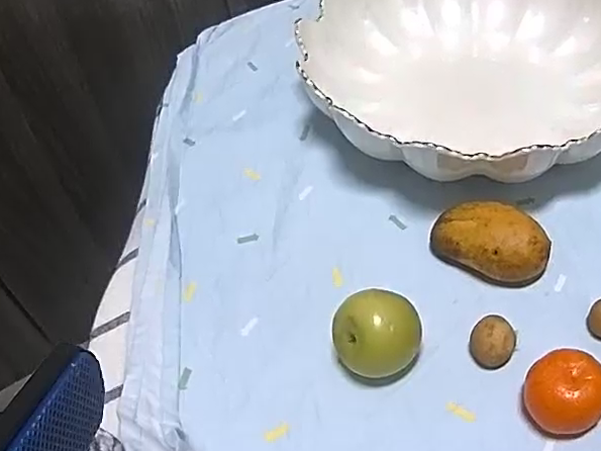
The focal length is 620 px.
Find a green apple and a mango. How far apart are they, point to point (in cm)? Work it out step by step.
Green apple: at (376, 335), depth ~ 30.9 cm
Mango: at (489, 244), depth ~ 35.8 cm
Difference across the image ~ 7.9 cm
Depth difference = 35.8 - 30.9 = 4.9 cm
Straight-line distance = sqrt(difference across the image**2 + depth difference**2) = sqrt(7.9**2 + 4.9**2) = 9.3 cm
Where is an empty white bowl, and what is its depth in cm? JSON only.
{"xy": [472, 67], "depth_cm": 52.7}
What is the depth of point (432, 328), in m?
0.35
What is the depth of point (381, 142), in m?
0.40
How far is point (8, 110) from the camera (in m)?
0.58
